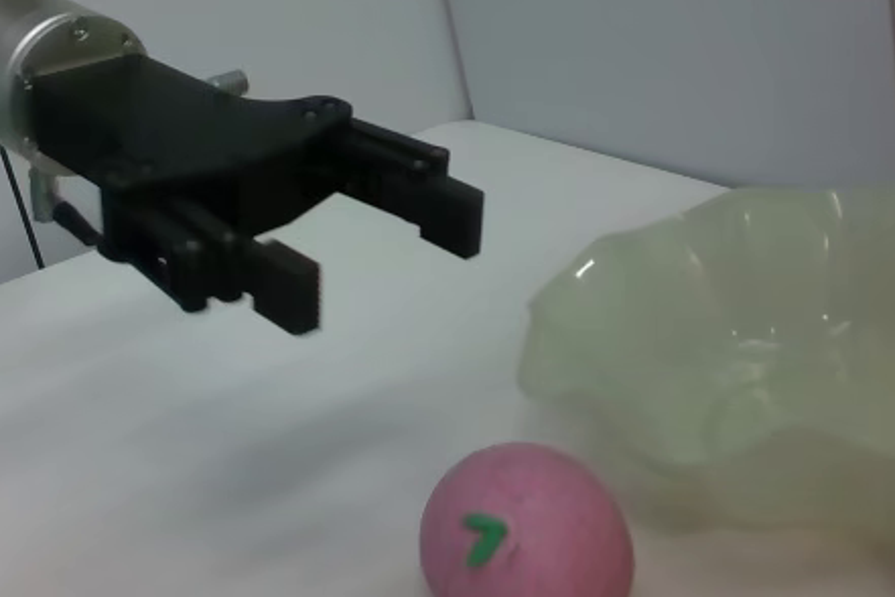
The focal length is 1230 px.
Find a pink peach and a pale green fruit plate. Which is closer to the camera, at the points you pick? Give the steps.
Pink peach: at (530, 547), depth ≈ 37.5 cm
Pale green fruit plate: at (731, 319), depth ≈ 53.2 cm
Comparison: 37.5 < 53.2
Closer: pink peach
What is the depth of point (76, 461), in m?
0.589
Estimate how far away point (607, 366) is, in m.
0.506
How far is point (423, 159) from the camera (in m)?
0.376
